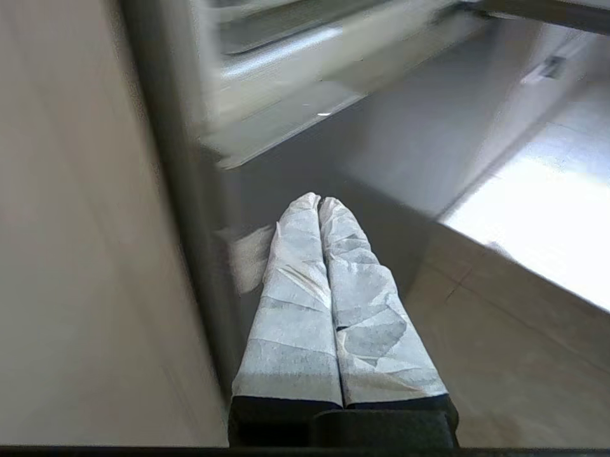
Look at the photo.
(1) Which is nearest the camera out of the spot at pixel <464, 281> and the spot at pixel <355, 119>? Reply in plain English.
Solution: Going with the spot at pixel <355, 119>.
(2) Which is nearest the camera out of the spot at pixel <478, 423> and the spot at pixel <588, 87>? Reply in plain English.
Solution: Going with the spot at pixel <478, 423>.
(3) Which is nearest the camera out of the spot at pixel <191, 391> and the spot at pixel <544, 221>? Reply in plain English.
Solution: Going with the spot at pixel <191, 391>.
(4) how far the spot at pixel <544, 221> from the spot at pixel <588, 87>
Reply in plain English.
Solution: 1.00 m
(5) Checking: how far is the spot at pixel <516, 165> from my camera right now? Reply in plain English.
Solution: Close to 1.66 m.
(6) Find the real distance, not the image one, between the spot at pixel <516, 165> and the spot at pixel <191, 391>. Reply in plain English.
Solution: Around 1.45 m.
